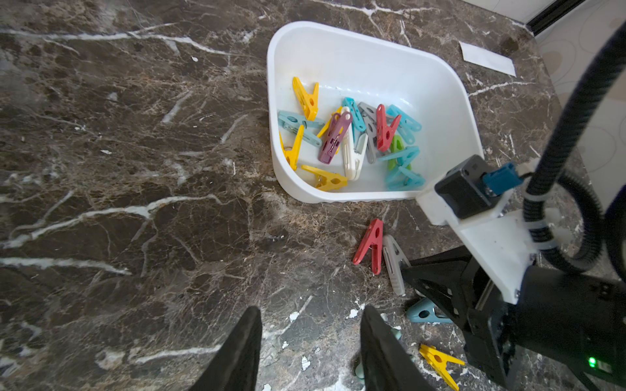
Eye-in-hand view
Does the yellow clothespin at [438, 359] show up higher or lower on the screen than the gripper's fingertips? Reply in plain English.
In the photo, the yellow clothespin at [438, 359] appears lower than the gripper's fingertips.
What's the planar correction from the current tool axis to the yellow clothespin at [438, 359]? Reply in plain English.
The sideways and vertical offset from the gripper's axis to the yellow clothespin at [438, 359] is 139 mm right and 168 mm down.
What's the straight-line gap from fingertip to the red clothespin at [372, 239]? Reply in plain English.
The gap from the gripper tips to the red clothespin at [372, 239] is around 160 mm.
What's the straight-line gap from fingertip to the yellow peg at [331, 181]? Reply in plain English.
The gap from the gripper tips to the yellow peg at [331, 181] is around 162 mm.
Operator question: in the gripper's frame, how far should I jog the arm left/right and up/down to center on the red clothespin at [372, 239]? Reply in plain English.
To line the gripper up with the red clothespin at [372, 239] in its own frame, it should move 69 mm right and 61 mm down.
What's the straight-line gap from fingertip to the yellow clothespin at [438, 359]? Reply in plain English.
The gap from the gripper tips to the yellow clothespin at [438, 359] is around 230 mm.
